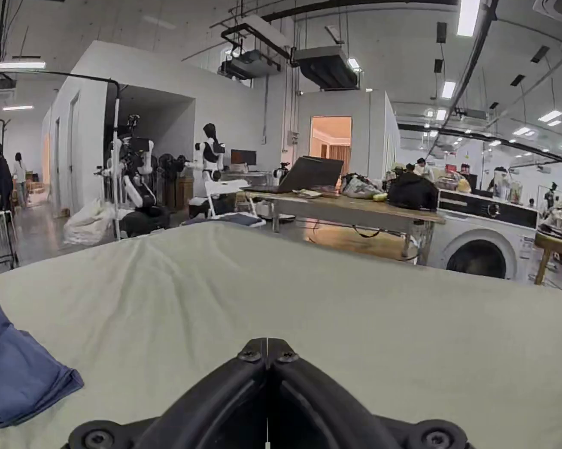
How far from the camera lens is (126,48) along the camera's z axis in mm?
2900

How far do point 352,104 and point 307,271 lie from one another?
6.072 meters

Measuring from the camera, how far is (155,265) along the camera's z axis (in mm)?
601

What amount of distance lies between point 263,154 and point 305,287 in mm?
5906

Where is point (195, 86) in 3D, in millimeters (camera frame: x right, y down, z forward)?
(-1726, -2878, 4330)

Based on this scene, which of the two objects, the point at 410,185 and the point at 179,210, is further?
the point at 179,210

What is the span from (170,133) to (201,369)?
5.557 metres

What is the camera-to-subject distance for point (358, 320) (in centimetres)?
44.9

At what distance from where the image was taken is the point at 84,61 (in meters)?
2.408

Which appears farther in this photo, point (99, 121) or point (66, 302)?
point (99, 121)

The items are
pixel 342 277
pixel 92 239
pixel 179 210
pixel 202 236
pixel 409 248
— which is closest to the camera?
pixel 342 277

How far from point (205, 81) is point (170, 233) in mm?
4907

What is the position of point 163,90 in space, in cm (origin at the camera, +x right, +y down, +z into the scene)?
(-215.1, -254.3, 377.6)

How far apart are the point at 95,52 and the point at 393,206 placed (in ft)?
15.051

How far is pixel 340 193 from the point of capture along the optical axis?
134.9cm

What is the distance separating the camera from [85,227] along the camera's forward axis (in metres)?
2.413

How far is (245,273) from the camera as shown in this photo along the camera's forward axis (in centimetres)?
62.5

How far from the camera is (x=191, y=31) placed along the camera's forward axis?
15.420 feet

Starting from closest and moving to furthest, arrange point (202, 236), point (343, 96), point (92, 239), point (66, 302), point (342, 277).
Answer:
point (66, 302) < point (342, 277) < point (202, 236) < point (92, 239) < point (343, 96)

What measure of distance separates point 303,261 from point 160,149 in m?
5.429

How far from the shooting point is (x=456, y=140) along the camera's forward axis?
594.5 cm

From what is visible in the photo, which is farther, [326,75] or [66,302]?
[326,75]

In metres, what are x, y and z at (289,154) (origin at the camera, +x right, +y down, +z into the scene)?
(0.223, -1.832, 6.195)
